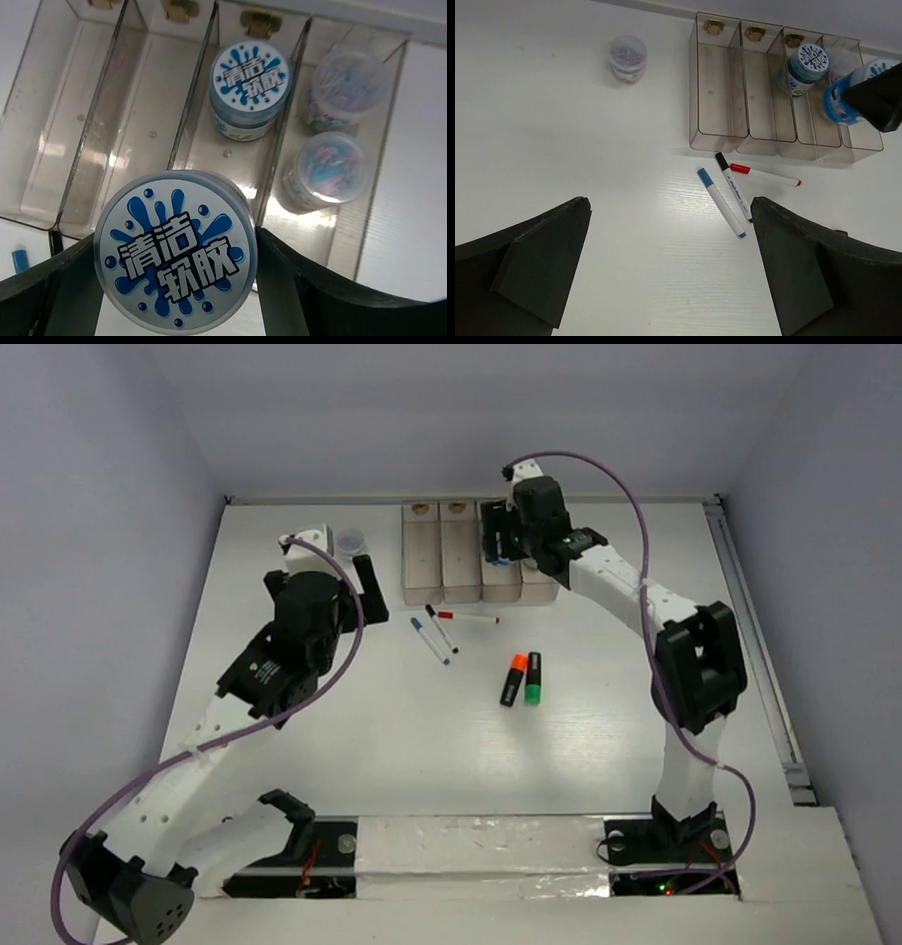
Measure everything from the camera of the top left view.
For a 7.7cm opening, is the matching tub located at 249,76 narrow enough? Yes.
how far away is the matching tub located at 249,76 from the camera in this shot 24.3cm.
